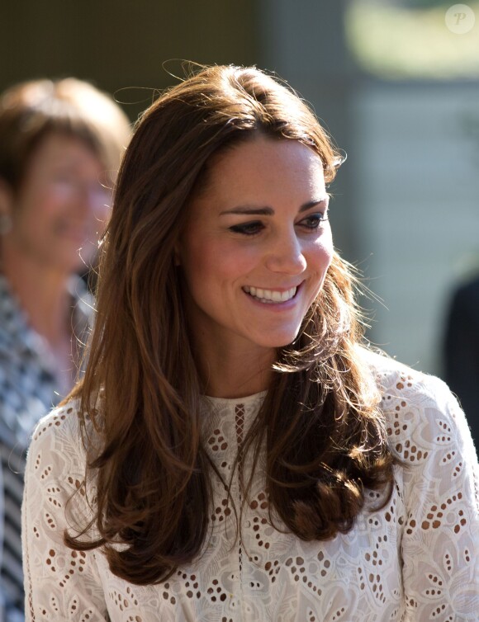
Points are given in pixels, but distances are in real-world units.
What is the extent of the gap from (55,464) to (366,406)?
694 millimetres

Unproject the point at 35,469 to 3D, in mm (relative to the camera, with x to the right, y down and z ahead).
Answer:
(-431, 335, 4613)

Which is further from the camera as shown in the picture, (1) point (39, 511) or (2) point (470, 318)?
(2) point (470, 318)

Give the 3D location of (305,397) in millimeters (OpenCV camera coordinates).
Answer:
(133, 175, 4434)

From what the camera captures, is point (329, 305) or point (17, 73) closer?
point (329, 305)

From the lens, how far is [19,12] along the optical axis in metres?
12.0

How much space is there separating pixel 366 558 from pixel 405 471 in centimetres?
20

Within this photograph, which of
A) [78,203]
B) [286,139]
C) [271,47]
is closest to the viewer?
[286,139]

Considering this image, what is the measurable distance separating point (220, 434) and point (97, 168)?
2724 mm

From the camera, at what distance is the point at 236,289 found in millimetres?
4211

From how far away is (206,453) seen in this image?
454 cm

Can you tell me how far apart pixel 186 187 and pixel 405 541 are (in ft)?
2.76

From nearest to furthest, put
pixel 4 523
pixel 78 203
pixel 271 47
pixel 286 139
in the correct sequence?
pixel 286 139 → pixel 4 523 → pixel 78 203 → pixel 271 47

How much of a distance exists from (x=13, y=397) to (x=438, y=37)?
224 inches

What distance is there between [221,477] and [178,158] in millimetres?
706

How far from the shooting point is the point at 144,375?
174 inches

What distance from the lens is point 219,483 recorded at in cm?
450

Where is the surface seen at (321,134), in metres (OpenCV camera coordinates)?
(0.16, -0.35, 4.39)

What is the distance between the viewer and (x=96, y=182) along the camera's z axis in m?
7.24

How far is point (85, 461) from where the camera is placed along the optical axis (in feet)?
15.0

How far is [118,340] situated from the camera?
4.49m

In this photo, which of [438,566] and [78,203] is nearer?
[438,566]

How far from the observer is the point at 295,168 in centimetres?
417
